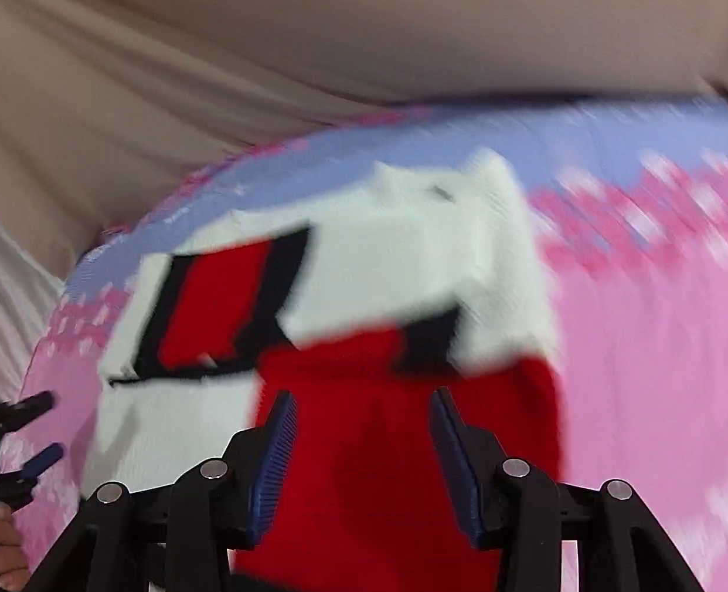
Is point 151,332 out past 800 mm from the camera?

no

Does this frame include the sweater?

yes

